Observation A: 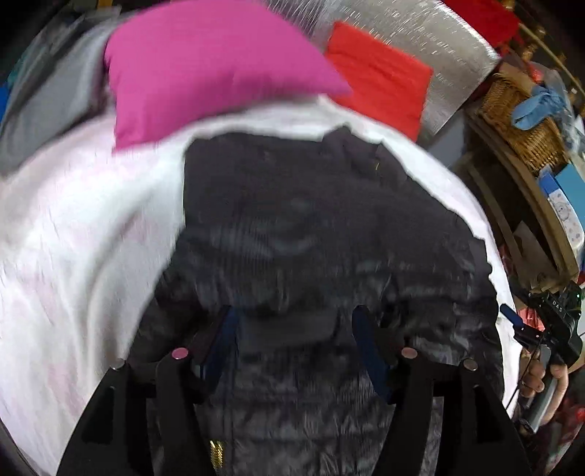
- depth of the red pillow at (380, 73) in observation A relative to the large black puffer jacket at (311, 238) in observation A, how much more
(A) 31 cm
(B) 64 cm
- (A)
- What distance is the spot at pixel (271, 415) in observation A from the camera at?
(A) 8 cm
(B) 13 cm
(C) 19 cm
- (B)
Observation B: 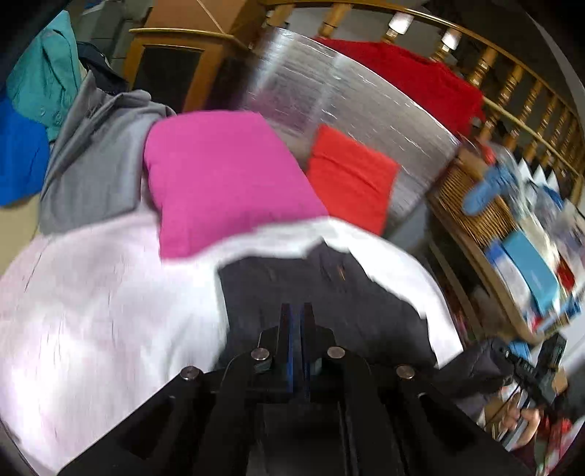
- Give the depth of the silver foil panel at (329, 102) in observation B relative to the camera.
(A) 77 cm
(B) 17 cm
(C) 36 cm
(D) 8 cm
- (A)
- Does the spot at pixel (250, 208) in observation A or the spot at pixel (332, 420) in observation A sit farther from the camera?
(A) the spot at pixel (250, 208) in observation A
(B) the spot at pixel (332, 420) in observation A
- (A)
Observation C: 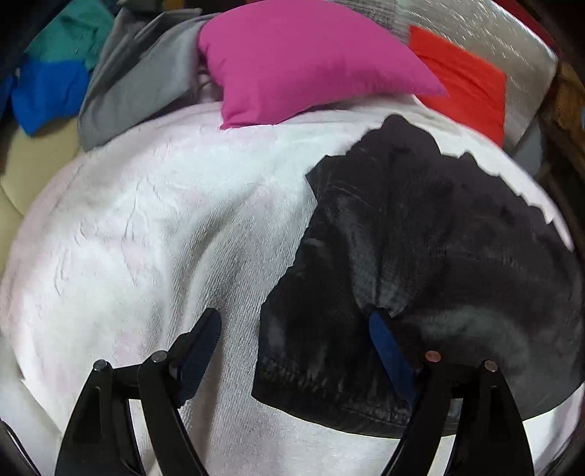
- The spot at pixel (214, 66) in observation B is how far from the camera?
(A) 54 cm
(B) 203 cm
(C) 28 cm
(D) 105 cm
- (A)
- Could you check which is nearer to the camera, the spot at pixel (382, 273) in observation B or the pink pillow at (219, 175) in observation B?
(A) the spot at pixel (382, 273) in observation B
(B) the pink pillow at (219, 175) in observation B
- (B)
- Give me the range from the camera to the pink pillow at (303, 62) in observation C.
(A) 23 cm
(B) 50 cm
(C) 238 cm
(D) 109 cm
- (A)
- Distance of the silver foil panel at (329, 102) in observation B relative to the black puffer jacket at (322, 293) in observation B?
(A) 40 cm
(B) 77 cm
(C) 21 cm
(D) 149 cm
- (B)
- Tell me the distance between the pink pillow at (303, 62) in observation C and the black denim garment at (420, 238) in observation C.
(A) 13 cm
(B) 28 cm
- (B)
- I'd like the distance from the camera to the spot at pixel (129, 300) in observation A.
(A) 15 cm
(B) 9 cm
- (A)
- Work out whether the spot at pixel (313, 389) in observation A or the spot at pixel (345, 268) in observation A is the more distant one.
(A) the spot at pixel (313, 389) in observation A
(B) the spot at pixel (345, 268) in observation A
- (B)
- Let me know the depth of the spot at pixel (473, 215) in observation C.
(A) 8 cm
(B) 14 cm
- (B)
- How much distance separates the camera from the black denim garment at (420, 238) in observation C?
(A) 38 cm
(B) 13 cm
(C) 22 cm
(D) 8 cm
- (B)
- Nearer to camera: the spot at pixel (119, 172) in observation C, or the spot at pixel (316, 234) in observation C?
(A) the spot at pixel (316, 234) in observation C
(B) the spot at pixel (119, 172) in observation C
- (A)
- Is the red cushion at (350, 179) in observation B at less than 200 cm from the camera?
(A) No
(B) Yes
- (B)
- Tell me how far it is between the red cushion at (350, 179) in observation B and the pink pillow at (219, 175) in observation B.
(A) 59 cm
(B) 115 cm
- (A)
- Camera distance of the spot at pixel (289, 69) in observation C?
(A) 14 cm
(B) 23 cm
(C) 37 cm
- (B)
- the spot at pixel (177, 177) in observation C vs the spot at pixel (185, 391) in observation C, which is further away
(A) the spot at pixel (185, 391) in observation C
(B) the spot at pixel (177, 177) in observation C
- (B)
